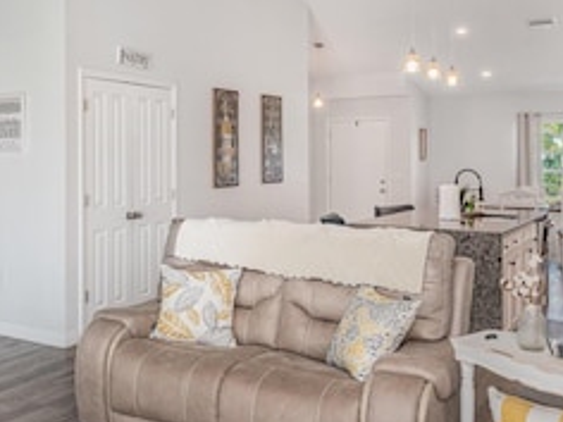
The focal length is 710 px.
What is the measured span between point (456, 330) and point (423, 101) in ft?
30.5

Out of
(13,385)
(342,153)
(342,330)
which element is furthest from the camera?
(342,153)

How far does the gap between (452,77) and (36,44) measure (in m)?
4.45

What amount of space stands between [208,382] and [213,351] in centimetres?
27

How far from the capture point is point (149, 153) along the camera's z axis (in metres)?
5.98

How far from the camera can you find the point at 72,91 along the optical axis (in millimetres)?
5074

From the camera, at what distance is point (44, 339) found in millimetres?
5198

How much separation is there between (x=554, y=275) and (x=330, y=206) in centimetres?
385

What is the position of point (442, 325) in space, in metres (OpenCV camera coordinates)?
(0.66, 0.48, 3.37)

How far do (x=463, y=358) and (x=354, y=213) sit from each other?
9267 millimetres

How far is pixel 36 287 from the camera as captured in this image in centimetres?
523

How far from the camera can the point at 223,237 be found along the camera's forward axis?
13.1 ft

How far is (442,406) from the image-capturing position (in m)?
3.01

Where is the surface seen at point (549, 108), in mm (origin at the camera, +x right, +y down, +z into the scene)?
(4050, -1669, 12210)

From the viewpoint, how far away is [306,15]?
8699 mm

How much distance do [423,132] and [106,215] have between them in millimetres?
7812

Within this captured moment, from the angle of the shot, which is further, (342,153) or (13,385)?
(342,153)

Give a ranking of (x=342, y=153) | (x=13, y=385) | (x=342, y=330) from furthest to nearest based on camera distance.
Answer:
(x=342, y=153) → (x=13, y=385) → (x=342, y=330)

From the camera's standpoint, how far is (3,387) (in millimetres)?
4234

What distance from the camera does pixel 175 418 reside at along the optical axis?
10.8 feet

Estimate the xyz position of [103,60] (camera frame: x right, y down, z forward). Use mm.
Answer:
(-1399, -1183, 5378)
